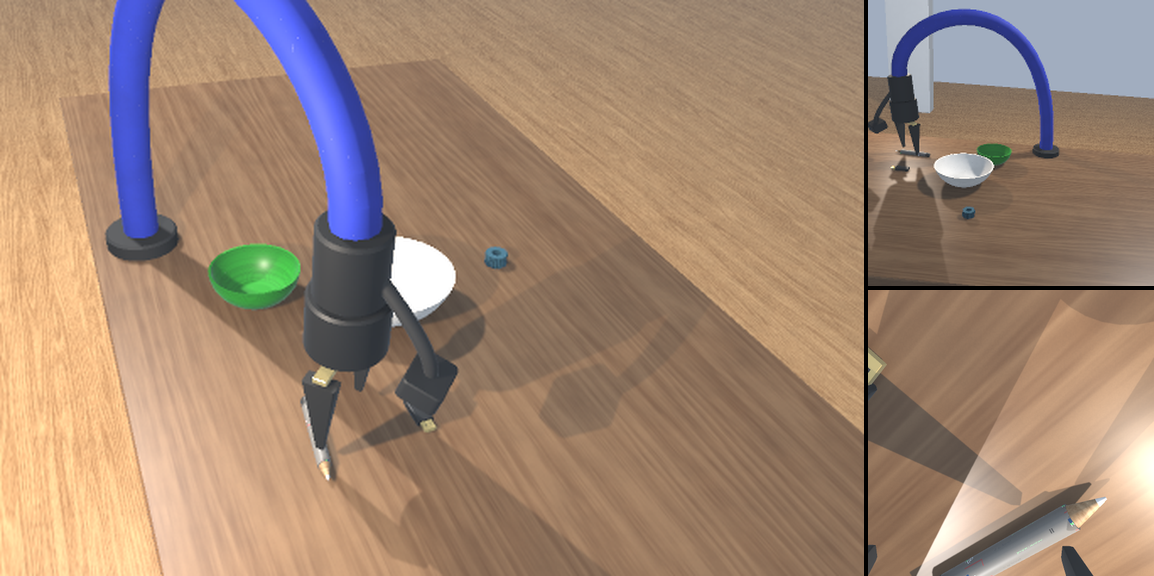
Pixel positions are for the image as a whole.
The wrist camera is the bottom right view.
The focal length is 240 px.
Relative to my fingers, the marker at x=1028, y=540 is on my right.
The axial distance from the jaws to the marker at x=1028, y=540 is 0.4 in.
